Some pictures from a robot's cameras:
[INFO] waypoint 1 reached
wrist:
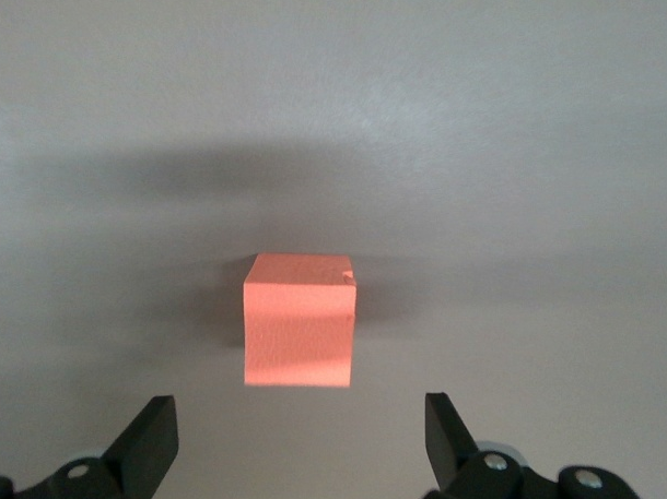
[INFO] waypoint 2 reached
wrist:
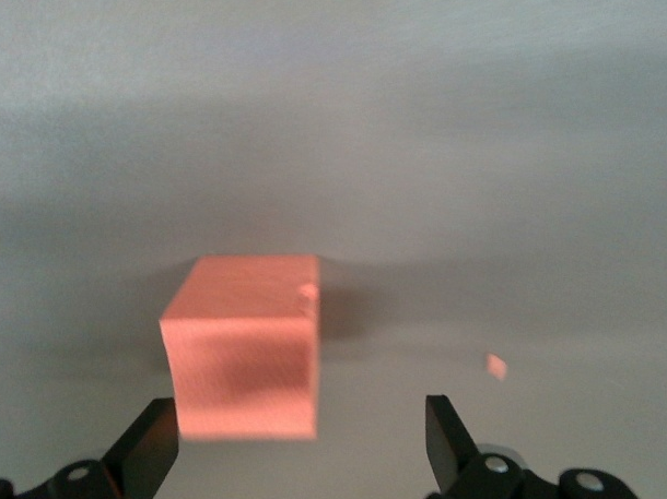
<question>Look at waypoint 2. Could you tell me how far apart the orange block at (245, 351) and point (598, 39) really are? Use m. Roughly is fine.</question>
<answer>0.20 m</answer>
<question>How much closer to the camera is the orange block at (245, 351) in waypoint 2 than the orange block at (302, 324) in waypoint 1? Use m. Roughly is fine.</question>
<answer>0.07 m</answer>
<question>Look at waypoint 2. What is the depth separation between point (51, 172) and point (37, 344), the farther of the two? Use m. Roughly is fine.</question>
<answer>0.04 m</answer>
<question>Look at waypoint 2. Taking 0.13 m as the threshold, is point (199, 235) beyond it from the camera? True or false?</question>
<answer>true</answer>
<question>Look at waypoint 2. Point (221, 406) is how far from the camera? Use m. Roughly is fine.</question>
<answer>0.17 m</answer>
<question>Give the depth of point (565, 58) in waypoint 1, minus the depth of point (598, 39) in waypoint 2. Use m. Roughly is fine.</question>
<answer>0.08 m</answer>
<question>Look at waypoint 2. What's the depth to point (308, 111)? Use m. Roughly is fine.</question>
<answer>0.20 m</answer>
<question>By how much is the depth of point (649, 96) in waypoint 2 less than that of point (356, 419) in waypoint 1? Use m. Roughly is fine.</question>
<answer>0.12 m</answer>
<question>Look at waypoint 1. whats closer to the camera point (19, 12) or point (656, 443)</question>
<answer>point (19, 12)</answer>
